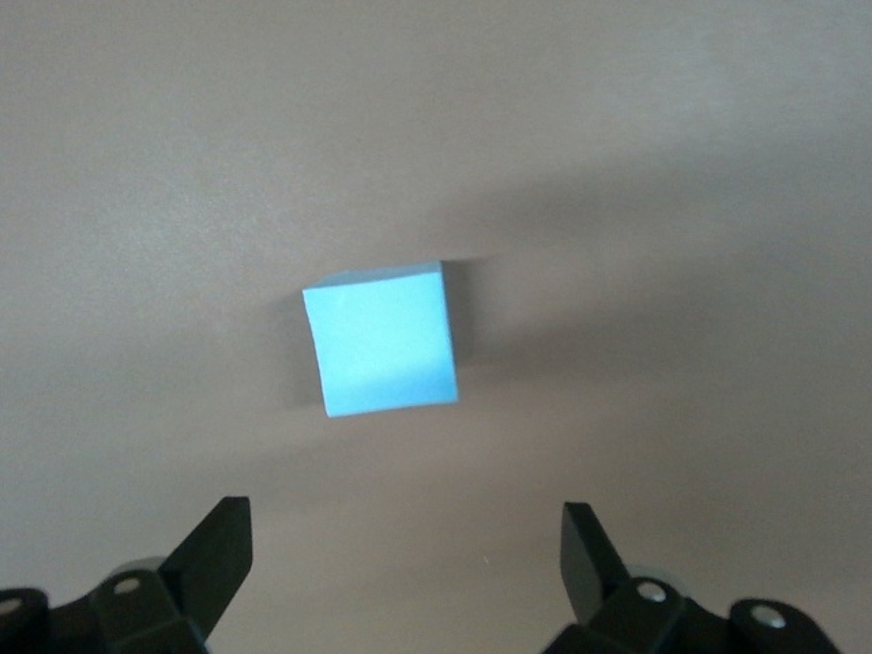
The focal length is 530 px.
**Question:** From the wrist cam's point of view, where is the blue block @ <380, 338> relative to the gripper's aim, horizontally and vertically?
**Answer:** 0.6 inches left and 2.1 inches up to line up with the blue block @ <380, 338>.

**Question:** how far till the fingertips are even with the blue block @ <380, 338>
**Answer:** 3.1 inches from the fingertips.

